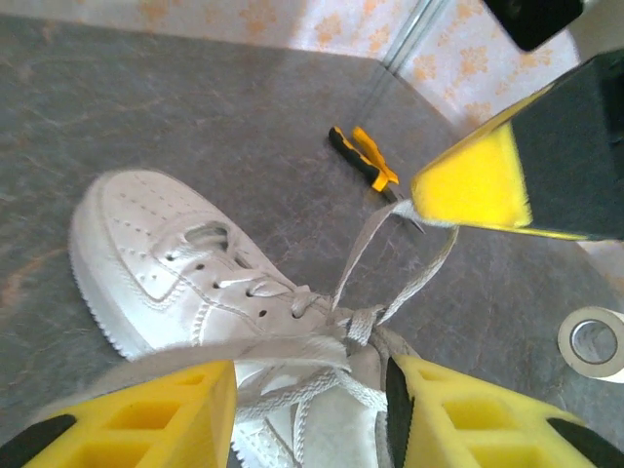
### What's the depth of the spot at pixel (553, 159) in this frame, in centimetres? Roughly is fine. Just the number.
12

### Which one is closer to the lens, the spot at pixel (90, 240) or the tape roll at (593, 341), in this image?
spot at pixel (90, 240)

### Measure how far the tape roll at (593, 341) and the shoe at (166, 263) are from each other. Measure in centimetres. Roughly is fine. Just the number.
41

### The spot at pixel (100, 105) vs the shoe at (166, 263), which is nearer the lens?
shoe at (166, 263)

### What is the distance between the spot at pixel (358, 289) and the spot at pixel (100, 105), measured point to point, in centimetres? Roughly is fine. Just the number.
26

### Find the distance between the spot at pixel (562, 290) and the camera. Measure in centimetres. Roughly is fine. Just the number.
48

